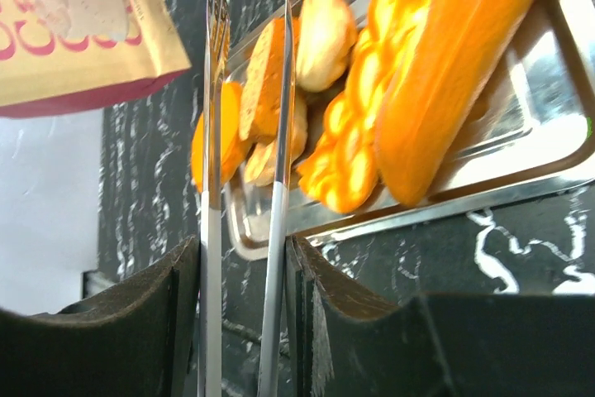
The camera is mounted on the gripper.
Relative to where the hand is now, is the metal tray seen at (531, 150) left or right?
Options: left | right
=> right
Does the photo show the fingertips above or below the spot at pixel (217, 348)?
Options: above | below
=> above
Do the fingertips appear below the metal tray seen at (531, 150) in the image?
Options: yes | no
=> yes
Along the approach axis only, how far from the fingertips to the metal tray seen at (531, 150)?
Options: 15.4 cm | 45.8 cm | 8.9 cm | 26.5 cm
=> 8.9 cm
